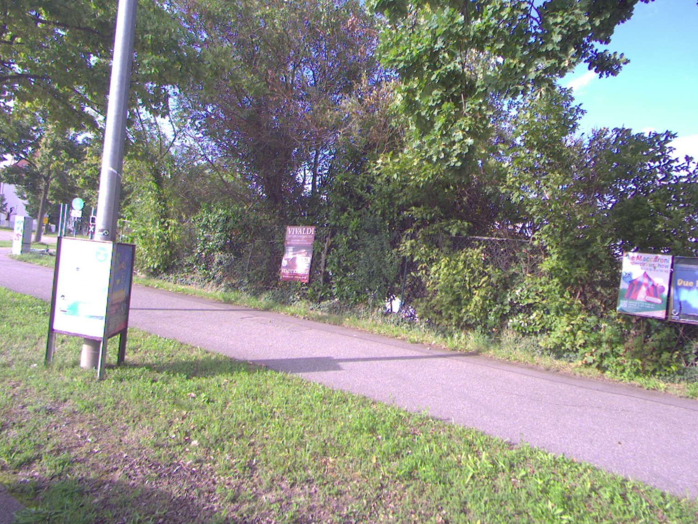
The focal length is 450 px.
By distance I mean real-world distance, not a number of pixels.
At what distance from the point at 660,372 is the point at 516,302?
219cm

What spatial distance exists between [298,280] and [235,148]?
3309 millimetres

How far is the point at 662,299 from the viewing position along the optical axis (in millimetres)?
5988

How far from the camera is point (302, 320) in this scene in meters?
8.87

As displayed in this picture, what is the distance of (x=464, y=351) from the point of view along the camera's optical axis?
7.12 m

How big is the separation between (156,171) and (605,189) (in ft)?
36.4

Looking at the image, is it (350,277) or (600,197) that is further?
(350,277)

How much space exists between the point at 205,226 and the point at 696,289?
10.4m

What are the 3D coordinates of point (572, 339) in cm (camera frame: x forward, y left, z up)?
(648, -333, -111)

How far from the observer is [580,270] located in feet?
20.6

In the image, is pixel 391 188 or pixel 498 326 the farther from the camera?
pixel 391 188

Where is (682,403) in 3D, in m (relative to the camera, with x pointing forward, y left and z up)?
(5.04, -3.94, -1.61)

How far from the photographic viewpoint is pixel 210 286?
11503 mm

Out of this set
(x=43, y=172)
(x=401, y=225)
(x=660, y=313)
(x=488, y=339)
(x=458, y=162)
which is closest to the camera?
(x=458, y=162)

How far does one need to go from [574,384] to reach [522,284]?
195 cm

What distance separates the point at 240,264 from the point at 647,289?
8.65 m

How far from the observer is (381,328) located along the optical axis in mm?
8288

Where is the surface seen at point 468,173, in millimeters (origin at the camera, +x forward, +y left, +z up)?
(4148, -1105, 785)

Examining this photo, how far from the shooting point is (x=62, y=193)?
33203 millimetres

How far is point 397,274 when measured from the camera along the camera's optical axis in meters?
8.45

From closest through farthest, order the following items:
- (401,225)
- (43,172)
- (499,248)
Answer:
(499,248) < (401,225) < (43,172)

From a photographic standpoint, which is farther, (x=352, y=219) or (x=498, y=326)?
(x=352, y=219)

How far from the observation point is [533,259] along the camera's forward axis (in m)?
8.10
